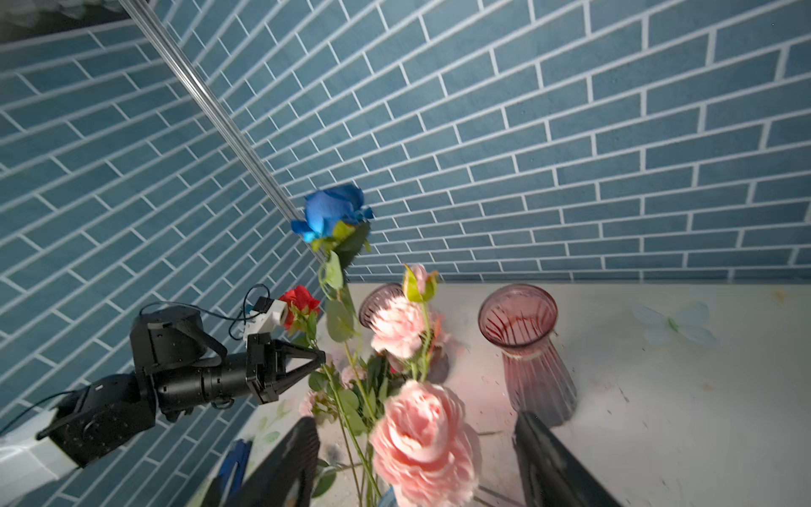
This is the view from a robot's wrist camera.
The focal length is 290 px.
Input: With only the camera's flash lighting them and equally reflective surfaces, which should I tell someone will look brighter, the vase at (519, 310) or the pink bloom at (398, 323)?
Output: the pink bloom
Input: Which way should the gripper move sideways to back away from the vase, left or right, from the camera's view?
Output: left
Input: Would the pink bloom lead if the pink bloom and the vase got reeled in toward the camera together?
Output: yes
